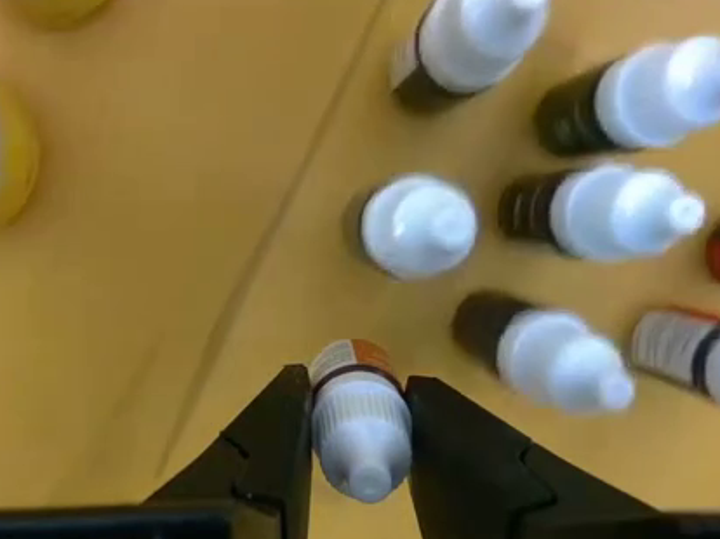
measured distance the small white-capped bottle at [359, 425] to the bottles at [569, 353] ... 1.5 in.
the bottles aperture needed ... 0.7 in.
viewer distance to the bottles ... 3.8 in.
